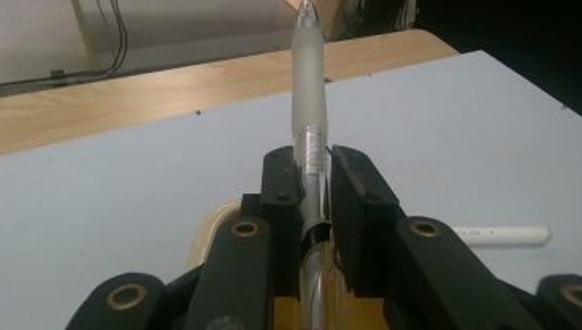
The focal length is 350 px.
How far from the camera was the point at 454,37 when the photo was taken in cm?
109.1

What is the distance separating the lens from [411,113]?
1.186 ft

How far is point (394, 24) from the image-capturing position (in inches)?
54.15

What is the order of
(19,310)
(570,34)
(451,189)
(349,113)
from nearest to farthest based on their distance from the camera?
(19,310), (451,189), (349,113), (570,34)

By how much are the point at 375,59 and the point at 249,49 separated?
4.217 ft

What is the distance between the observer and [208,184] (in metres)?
0.259

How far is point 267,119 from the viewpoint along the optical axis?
1.046ft

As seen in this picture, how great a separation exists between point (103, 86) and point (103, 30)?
1.269 meters

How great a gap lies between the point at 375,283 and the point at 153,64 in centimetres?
156.1

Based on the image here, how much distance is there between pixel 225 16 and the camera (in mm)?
1843

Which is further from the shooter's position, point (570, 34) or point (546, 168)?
point (570, 34)

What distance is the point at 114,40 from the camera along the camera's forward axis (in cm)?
141.5

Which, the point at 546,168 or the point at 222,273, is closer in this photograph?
the point at 222,273

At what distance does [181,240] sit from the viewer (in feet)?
0.739

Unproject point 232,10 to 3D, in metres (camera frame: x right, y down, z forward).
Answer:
(-0.328, -0.859, 1.912)

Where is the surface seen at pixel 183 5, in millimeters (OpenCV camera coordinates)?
(-589, -869, 1865)

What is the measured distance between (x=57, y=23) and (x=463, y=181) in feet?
6.483
